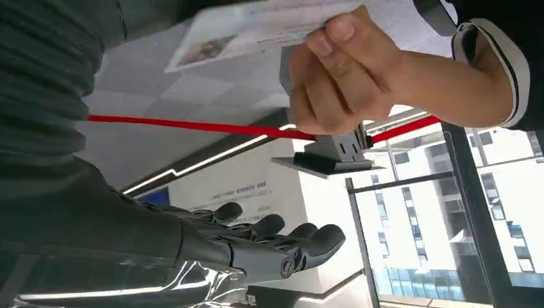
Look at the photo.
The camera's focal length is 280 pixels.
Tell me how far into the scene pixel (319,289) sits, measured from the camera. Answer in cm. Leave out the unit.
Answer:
300.6
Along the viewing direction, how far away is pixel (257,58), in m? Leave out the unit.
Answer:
2.189
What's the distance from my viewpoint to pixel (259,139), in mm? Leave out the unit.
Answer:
3837
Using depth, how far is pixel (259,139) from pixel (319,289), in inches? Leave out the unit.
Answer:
78.8
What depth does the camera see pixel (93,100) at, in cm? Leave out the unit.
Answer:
232.8
